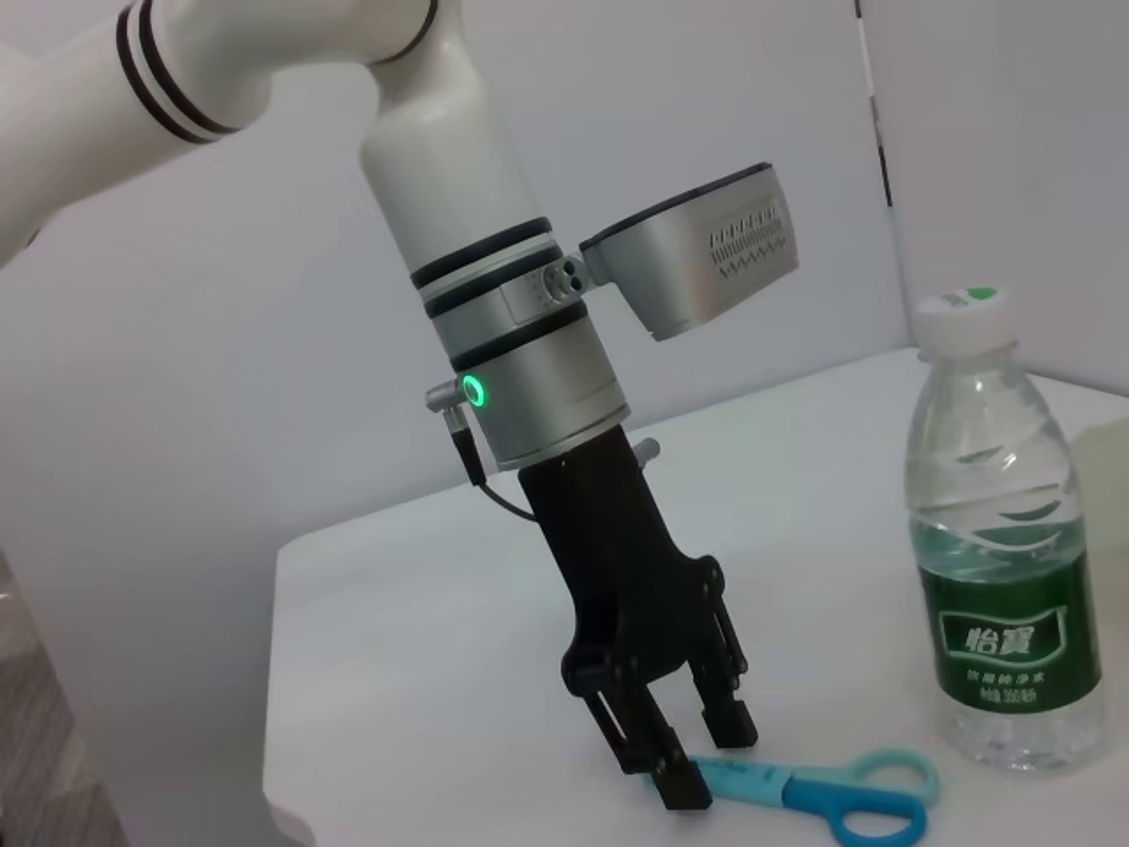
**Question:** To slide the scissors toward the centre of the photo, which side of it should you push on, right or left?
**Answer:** Right.

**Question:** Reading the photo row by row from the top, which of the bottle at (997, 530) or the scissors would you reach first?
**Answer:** The bottle.

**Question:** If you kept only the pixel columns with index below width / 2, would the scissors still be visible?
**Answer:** No.

